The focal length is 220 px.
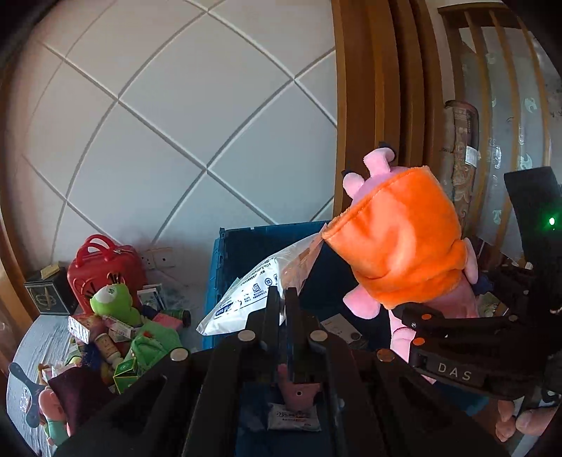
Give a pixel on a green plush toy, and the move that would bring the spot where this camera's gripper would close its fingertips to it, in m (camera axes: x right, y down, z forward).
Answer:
[112, 302], offset (-0.454, 0.144, 0.301)

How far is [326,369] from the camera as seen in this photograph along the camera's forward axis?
62 mm

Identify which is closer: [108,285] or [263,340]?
[263,340]

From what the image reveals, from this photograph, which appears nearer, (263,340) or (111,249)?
(263,340)

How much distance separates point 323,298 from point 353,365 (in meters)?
0.546

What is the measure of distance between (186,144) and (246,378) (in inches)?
26.69

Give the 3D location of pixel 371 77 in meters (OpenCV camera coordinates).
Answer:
(0.301, -0.524, 0.517)

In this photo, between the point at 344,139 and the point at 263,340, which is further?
the point at 344,139

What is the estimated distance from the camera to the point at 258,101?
57.7 centimetres

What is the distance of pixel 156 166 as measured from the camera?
58.2 centimetres

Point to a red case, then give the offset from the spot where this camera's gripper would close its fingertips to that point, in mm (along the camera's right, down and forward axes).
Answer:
(102, 266), offset (-553, 61, 365)

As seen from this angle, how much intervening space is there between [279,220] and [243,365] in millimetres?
706

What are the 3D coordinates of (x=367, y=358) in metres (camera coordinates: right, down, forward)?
(0.034, 0.047, 0.069)

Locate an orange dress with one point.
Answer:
[400,239]

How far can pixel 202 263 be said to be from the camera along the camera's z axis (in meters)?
0.765

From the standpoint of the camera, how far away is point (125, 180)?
0.565 meters

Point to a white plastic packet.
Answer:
[253, 291]

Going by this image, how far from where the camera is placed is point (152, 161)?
1.874 feet

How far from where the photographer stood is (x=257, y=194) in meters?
0.709

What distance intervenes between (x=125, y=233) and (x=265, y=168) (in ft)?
1.817

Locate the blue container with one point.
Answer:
[242, 246]

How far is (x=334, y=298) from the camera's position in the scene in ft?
1.920
